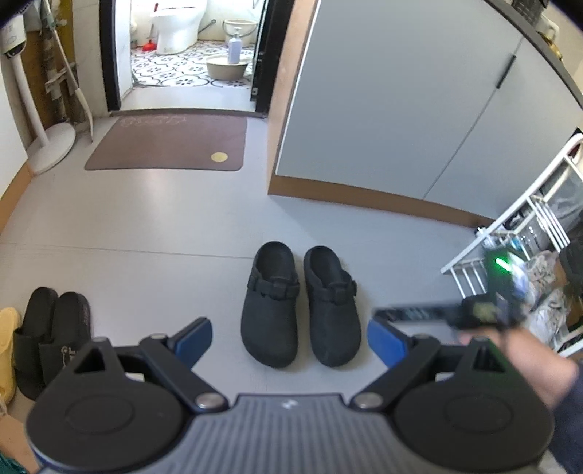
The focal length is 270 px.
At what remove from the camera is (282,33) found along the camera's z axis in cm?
71.6

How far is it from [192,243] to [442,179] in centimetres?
74.3

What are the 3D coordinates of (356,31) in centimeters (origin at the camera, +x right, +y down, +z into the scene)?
(12.9, -43.5, 37.2)

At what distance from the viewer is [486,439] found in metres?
0.04

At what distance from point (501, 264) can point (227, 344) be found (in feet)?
1.62

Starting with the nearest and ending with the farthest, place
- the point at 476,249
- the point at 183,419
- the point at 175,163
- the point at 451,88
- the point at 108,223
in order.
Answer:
the point at 183,419, the point at 451,88, the point at 108,223, the point at 175,163, the point at 476,249

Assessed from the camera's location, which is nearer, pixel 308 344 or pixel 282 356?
pixel 282 356

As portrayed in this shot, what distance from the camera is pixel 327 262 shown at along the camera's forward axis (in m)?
0.65

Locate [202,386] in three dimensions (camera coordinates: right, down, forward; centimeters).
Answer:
(-2.4, 3.6, 6.6)

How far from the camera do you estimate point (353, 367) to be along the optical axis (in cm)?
54.9

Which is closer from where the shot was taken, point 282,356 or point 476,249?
point 282,356

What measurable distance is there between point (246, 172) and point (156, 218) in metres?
0.32

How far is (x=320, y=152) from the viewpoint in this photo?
0.64 metres

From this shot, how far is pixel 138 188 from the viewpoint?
69.5cm

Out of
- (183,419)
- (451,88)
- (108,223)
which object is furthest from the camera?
(108,223)

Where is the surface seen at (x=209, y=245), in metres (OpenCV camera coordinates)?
(-0.197, -0.029, 0.644)

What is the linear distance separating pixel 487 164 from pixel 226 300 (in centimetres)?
86.0

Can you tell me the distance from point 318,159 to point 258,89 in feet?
1.77

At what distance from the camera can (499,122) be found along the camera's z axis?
1.664 ft

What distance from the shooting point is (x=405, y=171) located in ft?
2.28

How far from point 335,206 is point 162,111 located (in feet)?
2.75

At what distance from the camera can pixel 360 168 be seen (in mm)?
685

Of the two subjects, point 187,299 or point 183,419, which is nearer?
point 183,419
